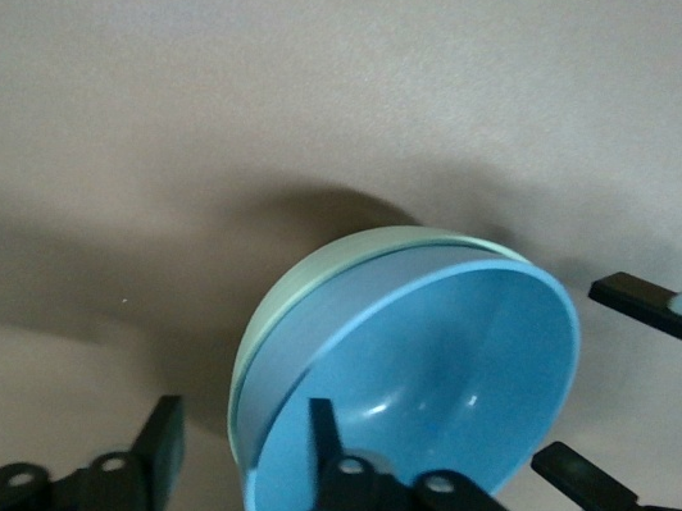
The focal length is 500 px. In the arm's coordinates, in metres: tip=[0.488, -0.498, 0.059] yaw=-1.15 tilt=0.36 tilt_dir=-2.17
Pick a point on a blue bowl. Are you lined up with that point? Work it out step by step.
Blue bowl: pixel (439, 378)
Where the gripper would land: (244, 442)
Offset right in the picture ≈ 0.094 m
Offset up in the picture ≈ -0.018 m (measured parallel to the ground, though from here the point appears above the landing spot)
Picture right, in the arm's axes = (cos(yaw), sin(yaw)) = (cos(-1.15), sin(-1.15)) = (0.408, -0.913)
Picture up, in the arm's axes = (-sin(yaw), cos(yaw)) = (0.913, 0.408)
Move = offset right · picture right + offset up · picture up = 0.094 · (0.408, -0.913) + (-0.018) · (0.913, 0.408) = (0.022, -0.093) m
New position = tip + move = (0.488, -0.498) + (0.022, -0.093) = (0.510, -0.591) m
Length of the move = √(0.022² + (-0.093)²) = 0.096 m
Lined up (within 0.02 m)? 0.096 ≥ 0.02, so no
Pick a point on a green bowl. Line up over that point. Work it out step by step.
Green bowl: pixel (298, 286)
Where the gripper would land: (244, 442)
Offset right in the picture ≈ 0.022 m
Offset up in the picture ≈ 0.049 m
Picture right, in the arm's axes = (cos(yaw), sin(yaw)) = (cos(-1.15), sin(-1.15)) = (0.408, -0.913)
Picture up, in the arm's axes = (-sin(yaw), cos(yaw)) = (0.913, 0.408)
Move = offset right · picture right + offset up · picture up = 0.022 · (0.408, -0.913) + 0.049 · (0.913, 0.408) = (0.054, 0.000) m
New position = tip + move = (0.488, -0.498) + (0.054, 0.000) = (0.542, -0.498) m
Length of the move = √(0.054² + 0.000²) = 0.054 m
Already lined up (within 0.02 m)? 0.054 ≥ 0.02, so no
